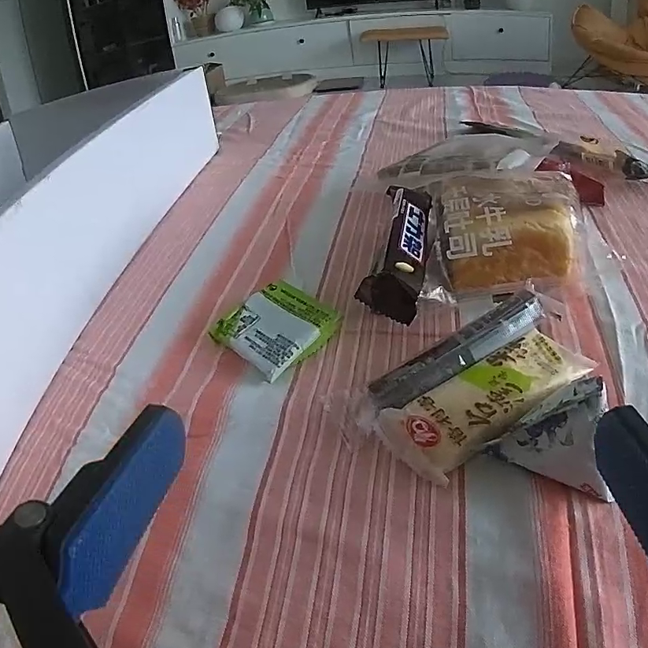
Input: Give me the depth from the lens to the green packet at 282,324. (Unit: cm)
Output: ~27.2 cm
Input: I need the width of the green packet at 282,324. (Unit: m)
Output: ~0.055 m
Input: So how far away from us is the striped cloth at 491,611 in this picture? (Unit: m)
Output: ~0.143 m
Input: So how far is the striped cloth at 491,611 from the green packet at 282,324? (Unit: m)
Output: ~0.187 m
